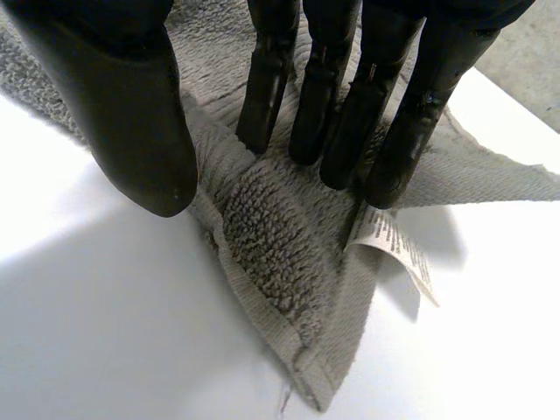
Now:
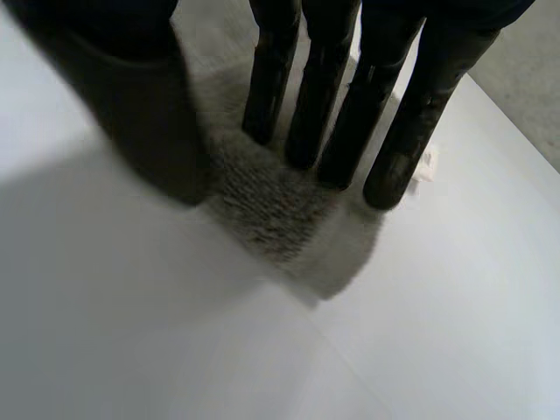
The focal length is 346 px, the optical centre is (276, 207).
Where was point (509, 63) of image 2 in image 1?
[546, 77]
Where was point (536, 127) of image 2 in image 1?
out of view
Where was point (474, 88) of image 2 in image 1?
[513, 104]
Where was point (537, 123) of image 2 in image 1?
out of view
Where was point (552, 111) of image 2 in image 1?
out of view
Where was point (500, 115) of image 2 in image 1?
[545, 126]
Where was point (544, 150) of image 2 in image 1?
out of view
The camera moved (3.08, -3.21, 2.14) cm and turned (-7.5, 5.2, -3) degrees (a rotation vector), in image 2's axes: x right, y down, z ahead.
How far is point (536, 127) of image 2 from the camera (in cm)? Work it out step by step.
In image 1: out of view, so can't triangulate
Estimated depth ≈ 51.5 cm
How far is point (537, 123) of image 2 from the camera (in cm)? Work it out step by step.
In image 1: out of view, so can't triangulate
Estimated depth ≈ 51.3 cm
